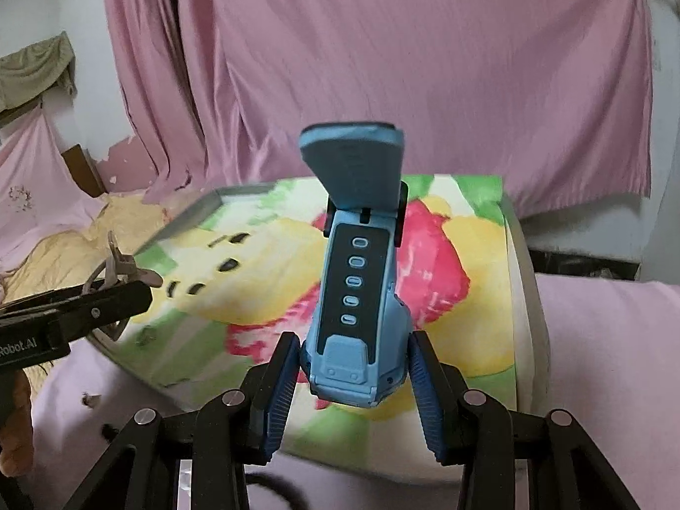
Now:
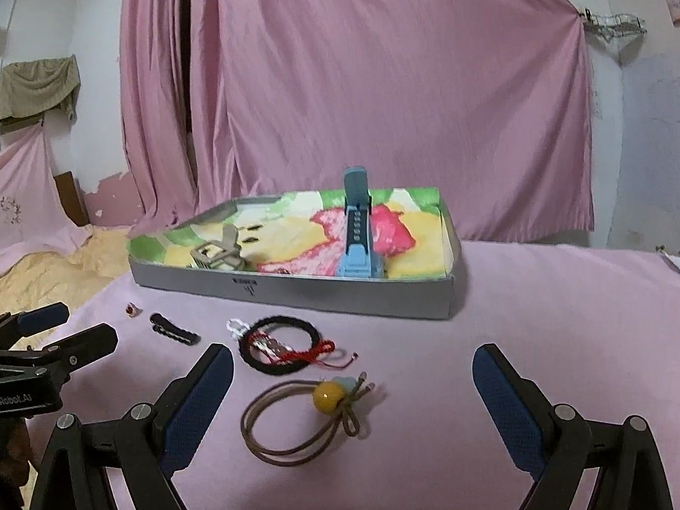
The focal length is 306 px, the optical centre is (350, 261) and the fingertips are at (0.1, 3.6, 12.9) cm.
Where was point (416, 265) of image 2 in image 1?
[472, 343]
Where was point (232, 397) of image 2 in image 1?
out of view
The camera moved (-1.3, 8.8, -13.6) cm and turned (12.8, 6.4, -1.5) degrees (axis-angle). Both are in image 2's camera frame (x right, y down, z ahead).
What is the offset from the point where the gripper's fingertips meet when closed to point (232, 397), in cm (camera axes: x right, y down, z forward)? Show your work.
Same point in image 1: out of view, so can't triangulate
Estimated depth ≈ 16.3 cm
Right of the camera ≈ -7.1 cm
Down from the camera ≈ 8.3 cm
From the fingertips = (right, down, depth) − fingertips = (-7.1, 8.3, 16.3) − (0.1, 3.6, 12.9) = (-7.2, 4.7, 3.4) cm
Between the fingers? no
